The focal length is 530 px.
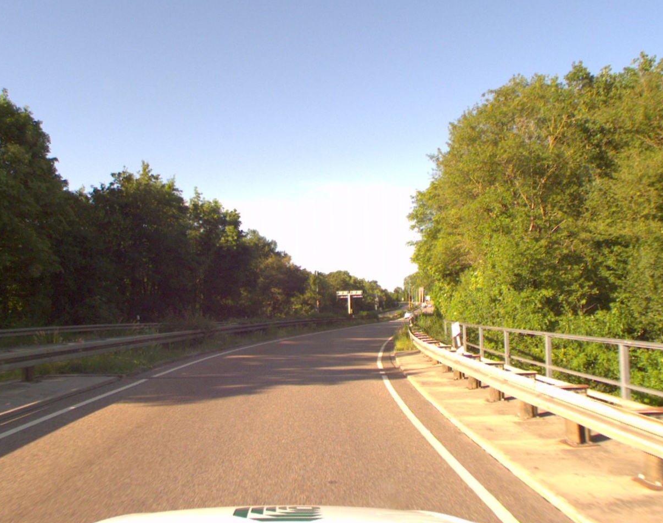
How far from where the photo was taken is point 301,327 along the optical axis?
35435 millimetres

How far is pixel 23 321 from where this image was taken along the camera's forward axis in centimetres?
2620

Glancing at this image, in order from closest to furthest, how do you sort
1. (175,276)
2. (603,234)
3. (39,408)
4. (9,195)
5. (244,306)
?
(39,408)
(603,234)
(9,195)
(175,276)
(244,306)

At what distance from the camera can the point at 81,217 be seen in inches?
1245

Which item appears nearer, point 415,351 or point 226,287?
point 415,351

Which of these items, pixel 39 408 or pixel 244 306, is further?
pixel 244 306

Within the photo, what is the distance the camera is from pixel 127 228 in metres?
33.6

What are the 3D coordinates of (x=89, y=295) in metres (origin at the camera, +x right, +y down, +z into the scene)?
(-14.87, 2.05, 30.80)

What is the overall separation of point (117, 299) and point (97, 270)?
3.97 m

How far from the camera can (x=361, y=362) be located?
15502 millimetres

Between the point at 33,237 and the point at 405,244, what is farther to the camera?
the point at 405,244

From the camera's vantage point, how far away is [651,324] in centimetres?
1671

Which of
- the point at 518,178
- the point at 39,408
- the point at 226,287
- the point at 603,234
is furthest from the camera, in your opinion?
the point at 226,287

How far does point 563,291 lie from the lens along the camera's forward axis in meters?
17.1

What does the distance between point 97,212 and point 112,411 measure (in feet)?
91.1

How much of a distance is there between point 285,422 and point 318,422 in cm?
46

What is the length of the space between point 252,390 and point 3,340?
15548mm

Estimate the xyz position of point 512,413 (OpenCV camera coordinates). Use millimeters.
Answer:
(2443, 2094, 7564)

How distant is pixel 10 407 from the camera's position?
6.96 meters

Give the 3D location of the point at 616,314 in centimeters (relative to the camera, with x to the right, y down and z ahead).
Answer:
(745, 148, 1517)

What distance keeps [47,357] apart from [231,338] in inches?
515

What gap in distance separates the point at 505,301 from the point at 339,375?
8.47m

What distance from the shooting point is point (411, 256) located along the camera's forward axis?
35.6m
